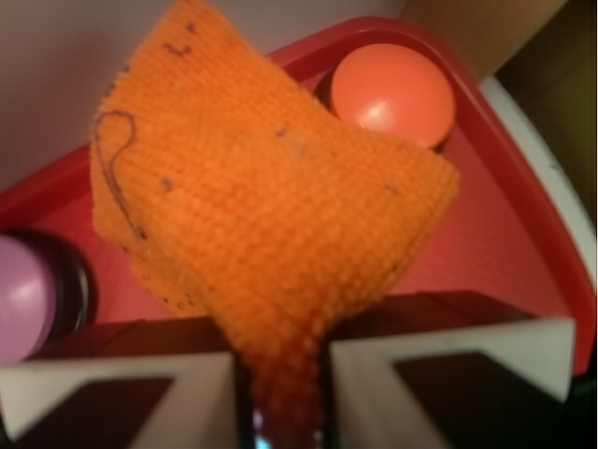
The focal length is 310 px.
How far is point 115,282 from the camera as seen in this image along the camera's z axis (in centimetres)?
17.3

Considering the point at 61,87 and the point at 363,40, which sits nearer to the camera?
the point at 61,87

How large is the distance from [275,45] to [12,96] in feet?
0.47

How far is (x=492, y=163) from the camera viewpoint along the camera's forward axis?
197mm

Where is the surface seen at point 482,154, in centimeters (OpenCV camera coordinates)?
(13.4, -5.0, 20.0)

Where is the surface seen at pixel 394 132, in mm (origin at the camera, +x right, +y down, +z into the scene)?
(60, -52, 165)

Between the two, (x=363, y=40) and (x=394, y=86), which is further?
(x=363, y=40)

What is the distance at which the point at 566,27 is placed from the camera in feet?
0.57

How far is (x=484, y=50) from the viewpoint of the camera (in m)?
0.18

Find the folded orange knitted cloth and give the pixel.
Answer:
(272, 214)

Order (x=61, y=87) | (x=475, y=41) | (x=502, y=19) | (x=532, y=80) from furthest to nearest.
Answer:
(x=532, y=80) > (x=475, y=41) > (x=502, y=19) > (x=61, y=87)

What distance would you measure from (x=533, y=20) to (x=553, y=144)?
0.364 ft

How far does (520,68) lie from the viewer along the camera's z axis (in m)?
0.22

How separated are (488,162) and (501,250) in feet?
0.19

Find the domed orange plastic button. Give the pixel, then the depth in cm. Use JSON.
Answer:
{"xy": [392, 91], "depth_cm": 16.8}

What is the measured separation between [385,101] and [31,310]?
8.37 inches

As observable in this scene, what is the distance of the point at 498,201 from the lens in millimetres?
198

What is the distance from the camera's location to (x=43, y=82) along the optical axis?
13.0 cm

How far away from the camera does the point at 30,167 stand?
16.4 cm
